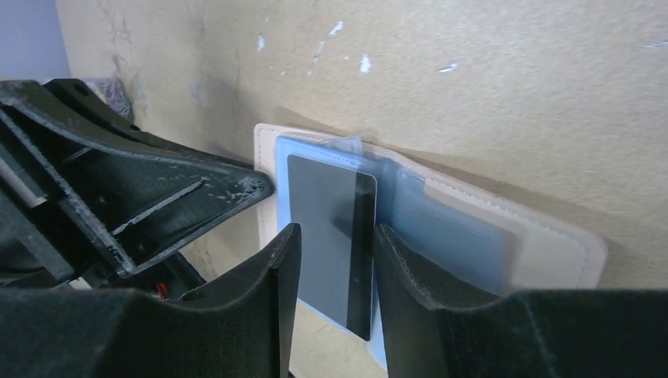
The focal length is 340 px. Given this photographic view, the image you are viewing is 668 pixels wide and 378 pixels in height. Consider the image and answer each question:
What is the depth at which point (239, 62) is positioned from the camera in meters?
0.20

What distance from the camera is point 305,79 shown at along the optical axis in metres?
0.17

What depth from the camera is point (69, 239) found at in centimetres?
15.8

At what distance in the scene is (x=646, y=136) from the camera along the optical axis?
89mm

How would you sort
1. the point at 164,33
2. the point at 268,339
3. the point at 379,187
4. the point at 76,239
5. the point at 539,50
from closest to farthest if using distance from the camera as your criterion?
the point at 268,339 < the point at 539,50 < the point at 379,187 < the point at 76,239 < the point at 164,33

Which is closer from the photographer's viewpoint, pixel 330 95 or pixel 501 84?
pixel 501 84

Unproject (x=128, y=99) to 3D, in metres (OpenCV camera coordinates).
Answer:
(-0.205, -0.092, 0.328)

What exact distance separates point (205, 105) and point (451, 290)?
21.5 cm

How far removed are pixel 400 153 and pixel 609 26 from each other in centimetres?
7.5

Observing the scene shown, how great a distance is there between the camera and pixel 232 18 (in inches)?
7.50

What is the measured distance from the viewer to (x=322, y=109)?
0.16m

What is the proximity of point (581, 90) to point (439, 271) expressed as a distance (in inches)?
2.56

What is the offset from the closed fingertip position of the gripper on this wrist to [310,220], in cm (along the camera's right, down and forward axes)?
(-1.3, -0.2, 2.0)

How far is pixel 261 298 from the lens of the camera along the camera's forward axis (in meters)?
0.07

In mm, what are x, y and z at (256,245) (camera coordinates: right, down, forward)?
(-59, 35, 241)

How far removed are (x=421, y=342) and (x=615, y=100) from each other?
0.277ft

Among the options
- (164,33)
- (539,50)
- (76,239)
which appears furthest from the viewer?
(164,33)

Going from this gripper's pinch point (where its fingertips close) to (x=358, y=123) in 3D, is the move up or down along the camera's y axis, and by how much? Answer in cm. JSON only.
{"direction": "up", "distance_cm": 4.7}

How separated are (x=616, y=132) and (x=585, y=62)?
0.069 feet

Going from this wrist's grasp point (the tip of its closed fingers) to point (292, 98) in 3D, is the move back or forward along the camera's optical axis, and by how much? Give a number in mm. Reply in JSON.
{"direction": "forward", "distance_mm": 26}

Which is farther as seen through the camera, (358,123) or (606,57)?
(358,123)

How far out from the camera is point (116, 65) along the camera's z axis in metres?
0.33

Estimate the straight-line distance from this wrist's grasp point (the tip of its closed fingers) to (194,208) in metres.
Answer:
0.08

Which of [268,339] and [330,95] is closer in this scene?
[268,339]

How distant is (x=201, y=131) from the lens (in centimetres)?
24.9

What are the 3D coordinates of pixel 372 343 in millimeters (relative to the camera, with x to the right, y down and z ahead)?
(16, 75, 171)
